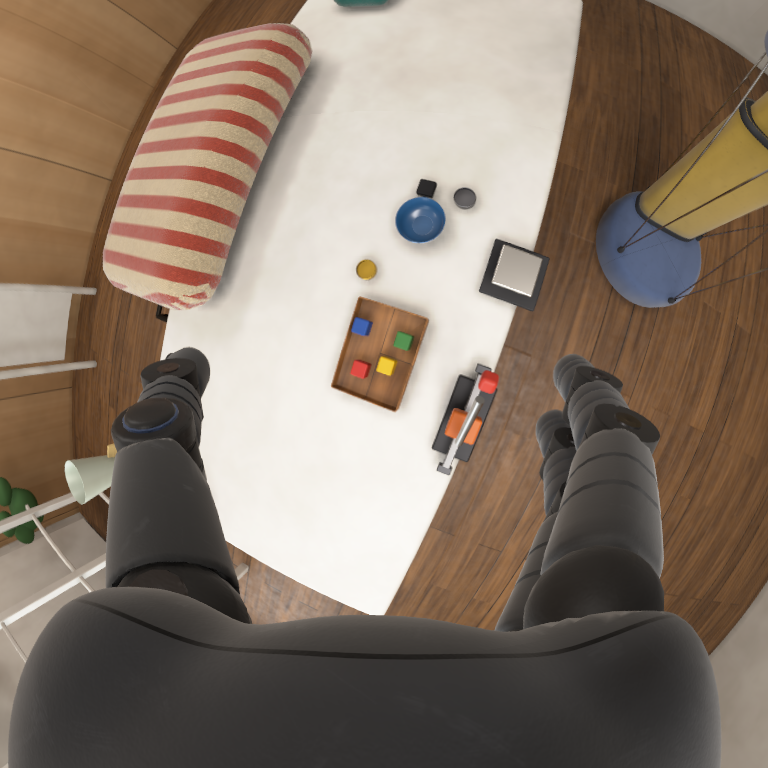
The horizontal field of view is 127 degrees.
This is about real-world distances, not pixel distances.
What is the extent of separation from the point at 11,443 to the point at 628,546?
12.804 feet

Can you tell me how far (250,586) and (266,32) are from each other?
2.992 metres

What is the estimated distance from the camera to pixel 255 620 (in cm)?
217.4

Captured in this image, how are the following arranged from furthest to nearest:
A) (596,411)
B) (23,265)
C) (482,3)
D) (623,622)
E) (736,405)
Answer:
(23,265) > (736,405) > (482,3) > (596,411) > (623,622)

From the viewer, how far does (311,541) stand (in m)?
0.993

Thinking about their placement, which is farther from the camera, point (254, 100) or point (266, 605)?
point (266, 605)

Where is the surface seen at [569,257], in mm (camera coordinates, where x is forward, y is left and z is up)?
(1394, -867, 592)

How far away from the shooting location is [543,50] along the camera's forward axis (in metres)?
0.626

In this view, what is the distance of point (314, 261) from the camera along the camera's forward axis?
2.888ft

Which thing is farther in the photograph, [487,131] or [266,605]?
[266,605]

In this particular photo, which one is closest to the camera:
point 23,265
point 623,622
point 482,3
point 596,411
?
point 623,622

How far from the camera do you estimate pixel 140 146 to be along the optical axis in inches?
28.80

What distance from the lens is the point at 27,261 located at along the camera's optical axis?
160.4 centimetres

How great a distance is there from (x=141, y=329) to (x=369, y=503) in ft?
7.178

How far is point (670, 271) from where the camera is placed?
1103 millimetres

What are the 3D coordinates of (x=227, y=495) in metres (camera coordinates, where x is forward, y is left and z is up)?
(1.055, 0.530, -0.377)

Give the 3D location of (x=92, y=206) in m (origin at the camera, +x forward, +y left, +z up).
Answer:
(2.010, 2.567, 1.563)

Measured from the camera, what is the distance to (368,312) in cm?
85.8

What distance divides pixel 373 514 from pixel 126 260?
1029mm

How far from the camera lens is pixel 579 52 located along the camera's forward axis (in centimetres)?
114.6

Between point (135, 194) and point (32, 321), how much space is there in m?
2.186

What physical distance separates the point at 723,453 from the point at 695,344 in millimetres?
671

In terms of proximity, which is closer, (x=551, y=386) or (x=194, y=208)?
(x=194, y=208)
